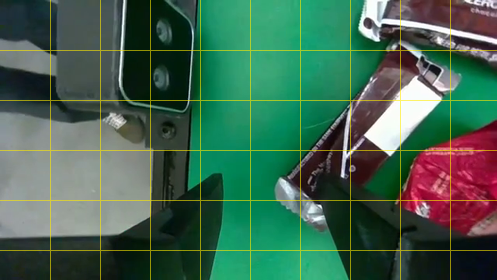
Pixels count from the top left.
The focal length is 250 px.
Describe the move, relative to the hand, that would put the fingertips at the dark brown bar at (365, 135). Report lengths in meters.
right by 0.035, up by 0.022 and forward by 0.000

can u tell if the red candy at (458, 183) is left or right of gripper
right

